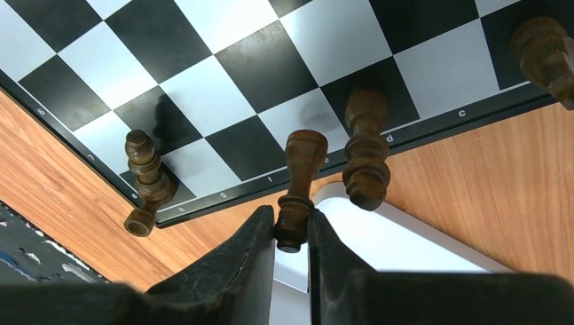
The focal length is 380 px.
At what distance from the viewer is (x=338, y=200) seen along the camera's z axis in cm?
20.8

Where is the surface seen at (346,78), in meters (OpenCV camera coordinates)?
(0.024, -0.033, 0.152)

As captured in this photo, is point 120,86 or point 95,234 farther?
point 95,234

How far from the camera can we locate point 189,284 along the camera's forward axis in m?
0.074

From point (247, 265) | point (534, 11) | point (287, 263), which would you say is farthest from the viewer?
point (287, 263)

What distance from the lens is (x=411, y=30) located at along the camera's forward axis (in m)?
0.135

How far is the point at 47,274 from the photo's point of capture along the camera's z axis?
34.4 centimetres

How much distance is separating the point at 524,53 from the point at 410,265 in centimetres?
16.4

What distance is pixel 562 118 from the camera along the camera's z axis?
16.4 centimetres

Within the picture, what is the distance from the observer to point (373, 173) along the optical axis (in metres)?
0.123

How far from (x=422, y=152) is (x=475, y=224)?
0.065 meters

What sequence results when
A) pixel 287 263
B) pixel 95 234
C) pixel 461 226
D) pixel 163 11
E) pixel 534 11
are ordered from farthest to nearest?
pixel 95 234 > pixel 287 263 > pixel 461 226 > pixel 163 11 > pixel 534 11

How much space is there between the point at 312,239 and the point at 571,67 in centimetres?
8.8

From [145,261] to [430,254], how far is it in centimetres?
21.3

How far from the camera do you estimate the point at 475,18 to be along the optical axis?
12.9 cm

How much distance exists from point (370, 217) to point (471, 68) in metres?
0.104

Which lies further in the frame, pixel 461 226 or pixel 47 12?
pixel 461 226

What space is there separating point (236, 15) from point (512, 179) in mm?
157

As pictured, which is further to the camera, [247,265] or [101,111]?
[101,111]

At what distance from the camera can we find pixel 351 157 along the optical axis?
0.436 ft

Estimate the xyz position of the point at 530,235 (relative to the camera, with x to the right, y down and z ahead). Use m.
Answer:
(0.144, 0.043, 0.215)

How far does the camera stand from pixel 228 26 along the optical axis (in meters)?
0.146

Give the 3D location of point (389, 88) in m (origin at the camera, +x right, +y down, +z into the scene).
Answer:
(0.041, -0.030, 0.152)
